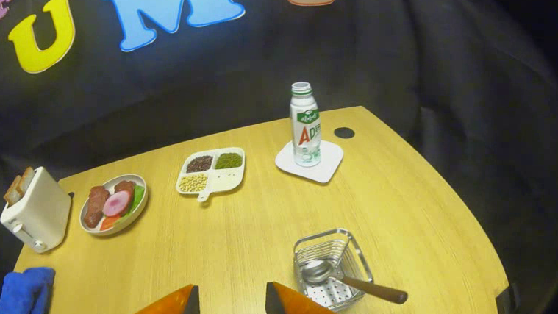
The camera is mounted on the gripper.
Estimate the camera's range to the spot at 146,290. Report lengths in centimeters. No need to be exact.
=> about 27 centimeters
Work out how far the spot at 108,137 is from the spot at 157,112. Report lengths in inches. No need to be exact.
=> about 8 inches
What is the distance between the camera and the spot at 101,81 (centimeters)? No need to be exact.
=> about 53 centimeters
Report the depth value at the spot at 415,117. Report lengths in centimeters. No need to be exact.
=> about 80 centimeters
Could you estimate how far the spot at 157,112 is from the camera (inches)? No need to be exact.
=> about 25 inches
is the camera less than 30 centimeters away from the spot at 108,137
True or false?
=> false
